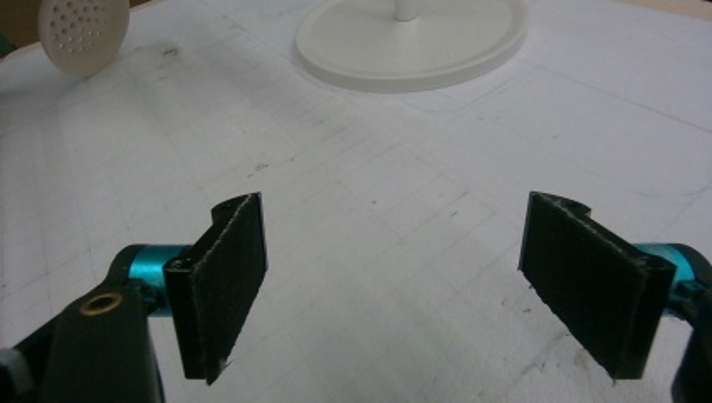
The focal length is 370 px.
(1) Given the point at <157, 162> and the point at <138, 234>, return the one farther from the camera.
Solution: point at <157, 162>
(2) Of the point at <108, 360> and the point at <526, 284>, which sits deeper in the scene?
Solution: point at <526, 284>
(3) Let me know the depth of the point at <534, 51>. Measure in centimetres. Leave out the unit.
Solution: 28.8
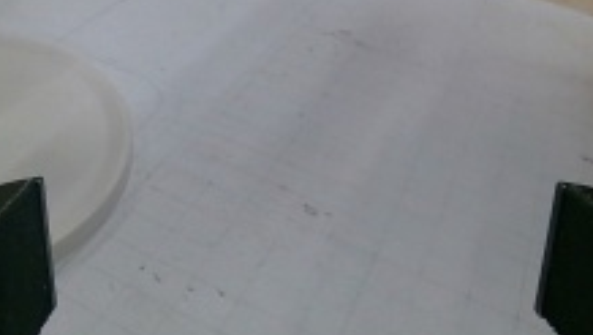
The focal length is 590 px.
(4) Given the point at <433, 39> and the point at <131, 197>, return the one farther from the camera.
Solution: point at <433, 39>
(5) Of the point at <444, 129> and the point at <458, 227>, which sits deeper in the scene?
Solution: point at <444, 129>
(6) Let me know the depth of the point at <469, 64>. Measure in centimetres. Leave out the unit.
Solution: 47.2
